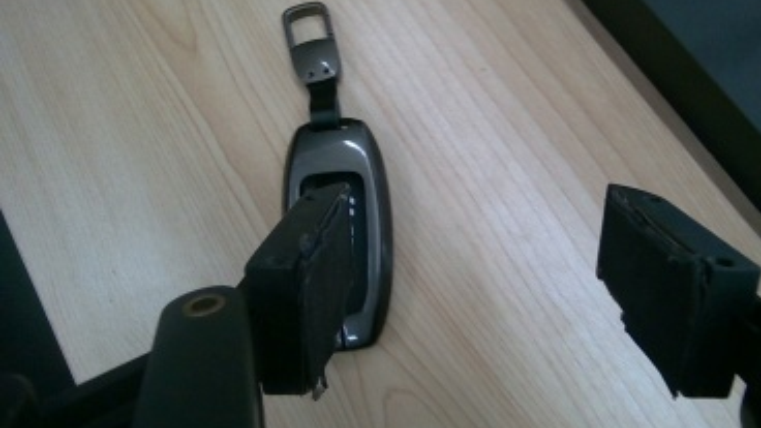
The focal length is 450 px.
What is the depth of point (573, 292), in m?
0.180
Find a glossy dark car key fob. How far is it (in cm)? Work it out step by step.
Location: (333, 156)
Opposite edges: (287, 181), (383, 169)
Apparent span = sqrt((383 - 287)^2 + (181 - 169)^2) = 97 px
Real span: about 3.7 cm
Distance = focal length * real span / apparent span = 450 * 3.7 / 97 = 17.2 cm
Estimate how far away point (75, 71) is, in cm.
19.8
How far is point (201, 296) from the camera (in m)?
0.069
